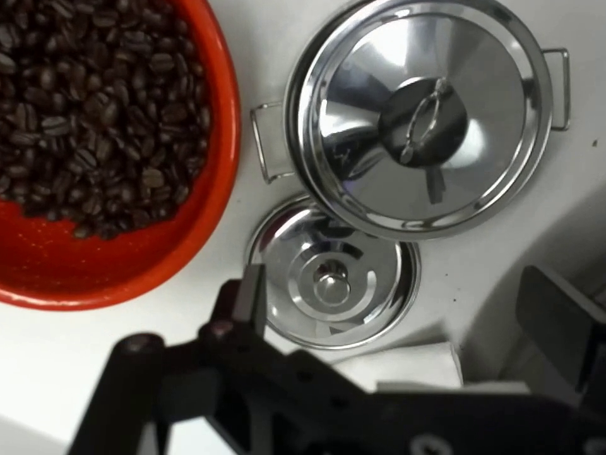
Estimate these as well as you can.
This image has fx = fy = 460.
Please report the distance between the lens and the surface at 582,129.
The distance from the camera to the surface at 582,129 comes out to 215 mm.
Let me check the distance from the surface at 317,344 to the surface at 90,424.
The distance separating the surface at 317,344 and the surface at 90,424 is roughly 172 mm.
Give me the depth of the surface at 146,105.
By my estimate, the surface at 146,105 is 200 mm from the camera.
